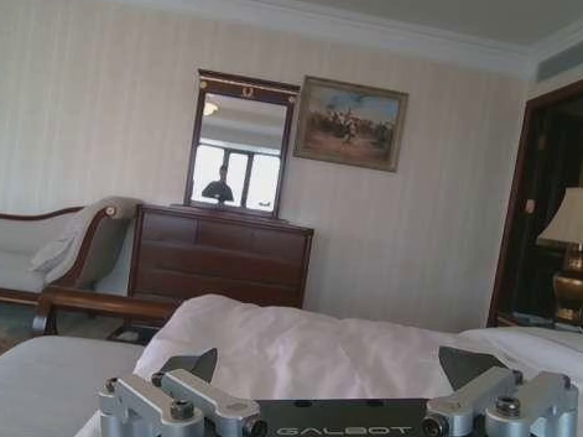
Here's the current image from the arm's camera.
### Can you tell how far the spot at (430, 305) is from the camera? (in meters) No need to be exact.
~3.85 meters

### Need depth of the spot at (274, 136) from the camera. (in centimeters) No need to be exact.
~369 centimeters

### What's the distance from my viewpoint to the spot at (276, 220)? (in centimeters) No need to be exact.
~354 centimeters

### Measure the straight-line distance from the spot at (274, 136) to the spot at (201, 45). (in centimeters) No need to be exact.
~85 centimeters

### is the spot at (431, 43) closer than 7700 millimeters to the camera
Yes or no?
yes

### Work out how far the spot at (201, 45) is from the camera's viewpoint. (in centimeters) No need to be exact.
~367 centimeters

